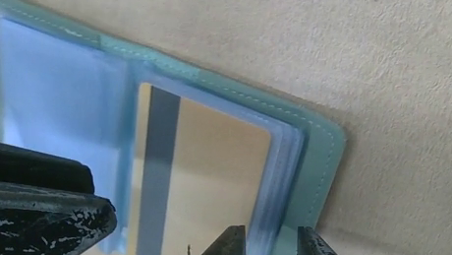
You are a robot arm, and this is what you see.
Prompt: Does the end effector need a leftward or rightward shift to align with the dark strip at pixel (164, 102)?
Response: left

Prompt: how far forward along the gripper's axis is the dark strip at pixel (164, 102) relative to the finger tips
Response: 4.2 cm

